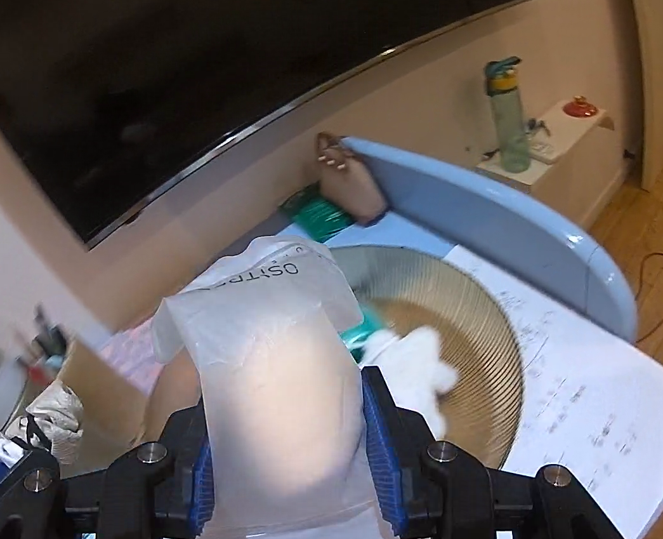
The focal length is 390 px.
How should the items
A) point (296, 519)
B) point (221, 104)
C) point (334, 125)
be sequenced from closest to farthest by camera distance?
1. point (296, 519)
2. point (221, 104)
3. point (334, 125)

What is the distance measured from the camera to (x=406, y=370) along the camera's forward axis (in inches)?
10.98

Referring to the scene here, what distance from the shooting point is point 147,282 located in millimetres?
525

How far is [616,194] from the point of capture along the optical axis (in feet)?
3.821

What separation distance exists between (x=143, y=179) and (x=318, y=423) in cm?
36.5

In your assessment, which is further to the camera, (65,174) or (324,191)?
(324,191)

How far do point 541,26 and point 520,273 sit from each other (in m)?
0.792

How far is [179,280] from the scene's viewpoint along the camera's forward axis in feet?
1.810

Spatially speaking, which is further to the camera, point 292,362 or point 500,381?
point 500,381

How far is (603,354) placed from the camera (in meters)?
0.255

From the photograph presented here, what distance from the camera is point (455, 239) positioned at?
0.409 m

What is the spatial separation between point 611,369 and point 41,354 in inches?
19.09

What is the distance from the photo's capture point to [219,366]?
8.8cm

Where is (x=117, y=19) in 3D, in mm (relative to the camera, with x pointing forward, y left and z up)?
(284, 202, 249)

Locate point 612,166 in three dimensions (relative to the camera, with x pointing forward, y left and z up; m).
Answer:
(0.964, -0.890, 0.322)

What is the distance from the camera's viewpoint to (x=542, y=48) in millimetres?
755

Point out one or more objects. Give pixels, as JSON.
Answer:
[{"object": "clear plastic pouch", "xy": [281, 367]}]

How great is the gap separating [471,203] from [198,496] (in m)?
0.346
